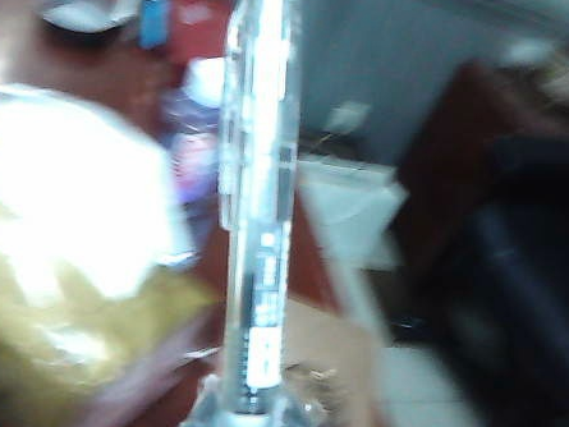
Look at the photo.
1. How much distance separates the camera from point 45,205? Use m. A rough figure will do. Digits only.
0.34
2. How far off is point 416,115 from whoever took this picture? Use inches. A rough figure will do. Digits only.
67
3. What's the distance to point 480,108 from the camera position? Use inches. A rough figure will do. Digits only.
60
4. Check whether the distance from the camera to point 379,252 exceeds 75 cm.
yes
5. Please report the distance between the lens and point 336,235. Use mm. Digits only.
1662
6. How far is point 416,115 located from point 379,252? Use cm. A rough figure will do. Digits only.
44
